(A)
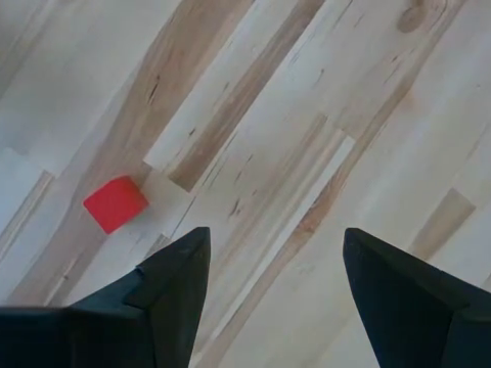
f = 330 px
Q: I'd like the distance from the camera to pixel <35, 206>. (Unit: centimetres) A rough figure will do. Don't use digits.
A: Twenty-five centimetres
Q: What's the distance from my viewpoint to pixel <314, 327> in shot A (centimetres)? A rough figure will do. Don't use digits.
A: Twenty-eight centimetres
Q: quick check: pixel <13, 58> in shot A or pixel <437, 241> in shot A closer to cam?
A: Pixel <13, 58> in shot A
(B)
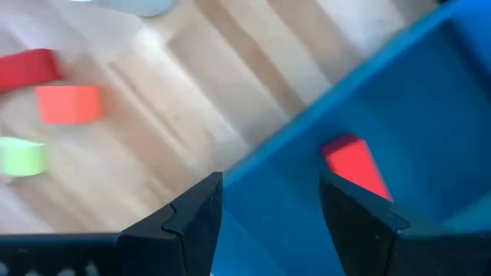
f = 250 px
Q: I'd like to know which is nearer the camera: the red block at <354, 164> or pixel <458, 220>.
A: The red block at <354, 164>
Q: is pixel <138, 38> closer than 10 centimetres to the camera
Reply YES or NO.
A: NO
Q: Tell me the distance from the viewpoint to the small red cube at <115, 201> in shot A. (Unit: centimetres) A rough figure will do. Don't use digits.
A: Twenty-three centimetres
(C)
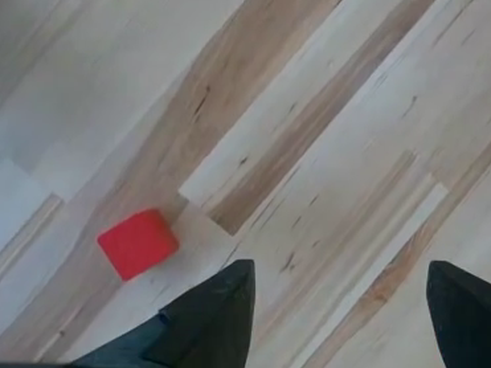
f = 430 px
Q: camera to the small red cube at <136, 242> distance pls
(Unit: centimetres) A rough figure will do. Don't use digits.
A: Twenty-four centimetres
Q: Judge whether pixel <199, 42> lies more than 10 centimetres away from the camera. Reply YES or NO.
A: YES
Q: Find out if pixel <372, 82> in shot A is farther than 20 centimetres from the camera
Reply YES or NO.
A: YES
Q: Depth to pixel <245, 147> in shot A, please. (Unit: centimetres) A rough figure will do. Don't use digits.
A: Twenty-six centimetres
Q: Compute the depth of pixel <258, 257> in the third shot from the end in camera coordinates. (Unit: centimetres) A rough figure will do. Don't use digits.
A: Twenty-seven centimetres
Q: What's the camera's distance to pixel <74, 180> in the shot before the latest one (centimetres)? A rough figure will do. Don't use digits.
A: Twenty-five centimetres
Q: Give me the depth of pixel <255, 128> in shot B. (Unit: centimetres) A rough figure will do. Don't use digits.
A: Twenty-two centimetres
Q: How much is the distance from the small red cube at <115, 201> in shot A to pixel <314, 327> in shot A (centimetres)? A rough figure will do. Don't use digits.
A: Nineteen centimetres
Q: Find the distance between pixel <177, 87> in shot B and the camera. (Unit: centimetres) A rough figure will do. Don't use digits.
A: Twenty-two centimetres
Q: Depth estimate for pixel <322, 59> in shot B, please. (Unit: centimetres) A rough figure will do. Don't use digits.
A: Twenty centimetres
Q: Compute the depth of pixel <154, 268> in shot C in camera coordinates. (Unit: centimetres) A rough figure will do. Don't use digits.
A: Twenty-seven centimetres
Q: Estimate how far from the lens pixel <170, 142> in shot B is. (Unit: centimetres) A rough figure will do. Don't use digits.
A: Twenty-three centimetres
